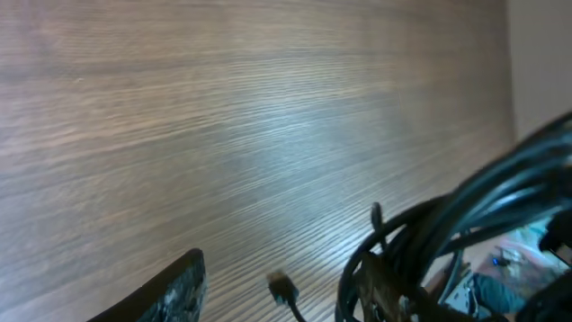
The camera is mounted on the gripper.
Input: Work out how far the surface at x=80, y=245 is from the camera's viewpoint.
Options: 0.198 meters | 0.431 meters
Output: 0.198 meters
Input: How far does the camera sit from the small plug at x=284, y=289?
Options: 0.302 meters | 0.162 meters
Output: 0.302 meters
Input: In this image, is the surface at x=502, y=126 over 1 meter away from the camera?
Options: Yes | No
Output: No
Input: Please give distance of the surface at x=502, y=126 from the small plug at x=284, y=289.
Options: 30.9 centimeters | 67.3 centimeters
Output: 67.3 centimeters
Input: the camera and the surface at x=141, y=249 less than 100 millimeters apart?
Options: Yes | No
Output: No
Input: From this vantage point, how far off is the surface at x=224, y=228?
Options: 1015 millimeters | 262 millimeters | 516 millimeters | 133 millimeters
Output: 262 millimeters
